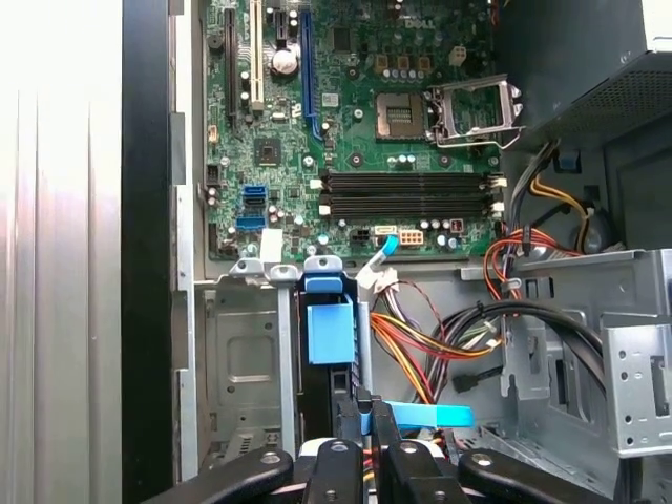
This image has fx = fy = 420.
Input: Depth estimate for point <79, 113>, please.
Output: About 33.4 cm
Input: Is point <329, 59> farther from the camera than point <292, 380>, or is it the other way around?
Output: Point <329, 59>
Input: I need to know which is nearer the camera, point <104, 326> or point <570, 29>.
Output: Point <570, 29>
Input: How far does the camera sit from point <68, 380>?
Output: About 31.8 cm
Input: I need the actual distance from point <329, 59> to point <32, 389>, not the on-screen one.
Output: About 35.2 cm
